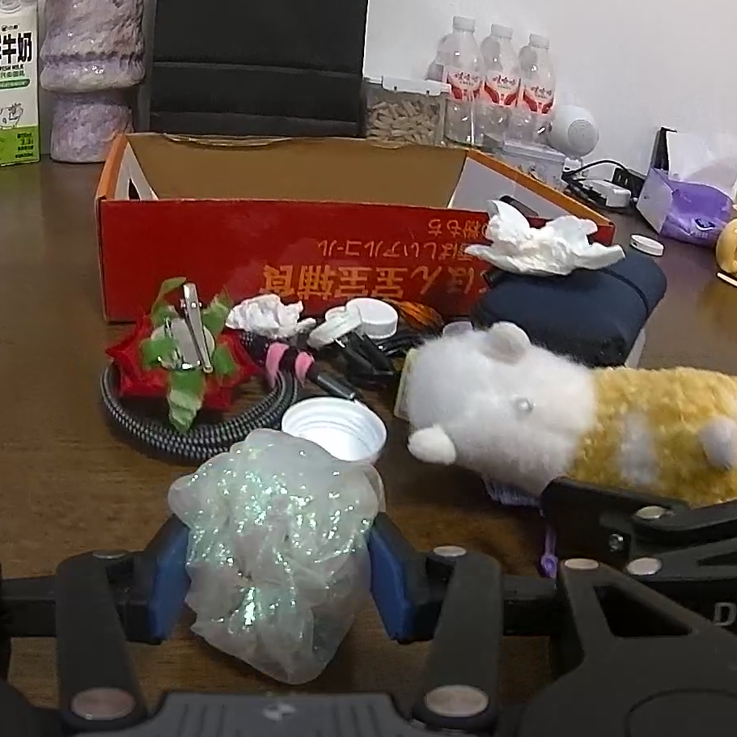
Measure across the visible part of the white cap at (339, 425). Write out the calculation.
True span ≈ 4.1 cm
Endpoints: (294, 403), (384, 447)
Apparent span = √((384 − 294)² + (447 − 403)²) = 100 px
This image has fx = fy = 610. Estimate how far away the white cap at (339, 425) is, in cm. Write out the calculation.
Distance from the camera = focal length × true span ÷ apparent span = 610 × 4.1 ÷ 100 = 25.0 cm
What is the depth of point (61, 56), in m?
0.621
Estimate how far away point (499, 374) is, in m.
0.192
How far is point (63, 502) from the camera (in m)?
0.216
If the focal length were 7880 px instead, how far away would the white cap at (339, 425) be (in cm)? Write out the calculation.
Distance from the camera = focal length × true span ÷ apparent span = 7880 × 4.1 ÷ 100 = 323.1 cm
